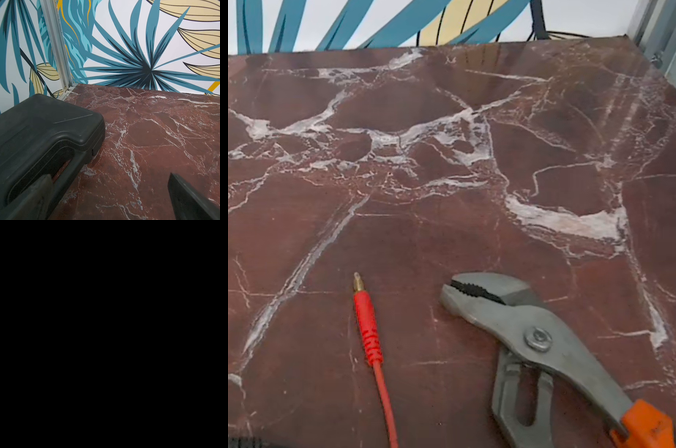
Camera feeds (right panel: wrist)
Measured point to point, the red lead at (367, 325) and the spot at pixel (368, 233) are 6 cm apart.
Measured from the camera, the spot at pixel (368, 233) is 27 cm away.
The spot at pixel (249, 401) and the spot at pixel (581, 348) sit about 14 cm from each other.
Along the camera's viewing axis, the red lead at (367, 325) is 22 cm out.
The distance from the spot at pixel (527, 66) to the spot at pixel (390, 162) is 16 cm.
